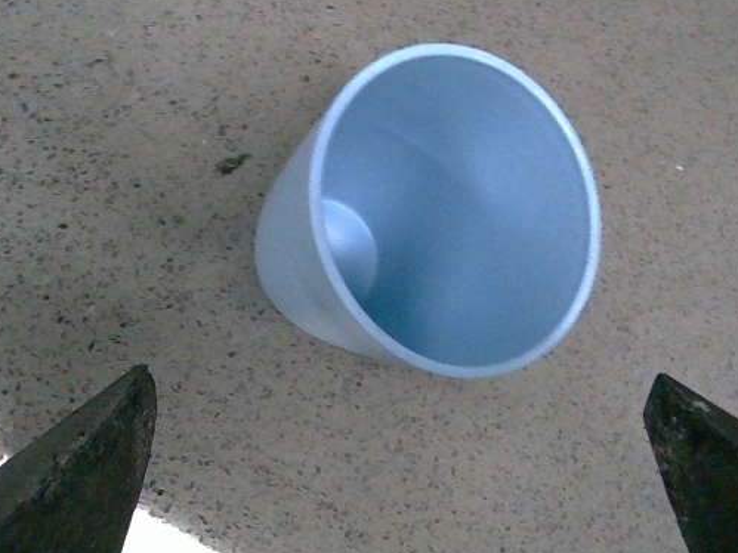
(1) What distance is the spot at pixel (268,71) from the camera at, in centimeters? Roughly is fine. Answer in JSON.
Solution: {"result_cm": 23}
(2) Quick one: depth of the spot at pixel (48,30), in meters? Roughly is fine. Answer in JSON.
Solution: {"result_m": 0.20}
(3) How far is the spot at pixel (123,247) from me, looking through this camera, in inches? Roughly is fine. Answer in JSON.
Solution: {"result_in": 8}
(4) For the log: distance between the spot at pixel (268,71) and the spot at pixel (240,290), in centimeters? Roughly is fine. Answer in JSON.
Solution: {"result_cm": 9}
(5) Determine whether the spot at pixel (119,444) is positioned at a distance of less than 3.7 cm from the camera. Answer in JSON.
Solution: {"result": false}
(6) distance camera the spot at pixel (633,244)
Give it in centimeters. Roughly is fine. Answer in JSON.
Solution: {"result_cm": 31}
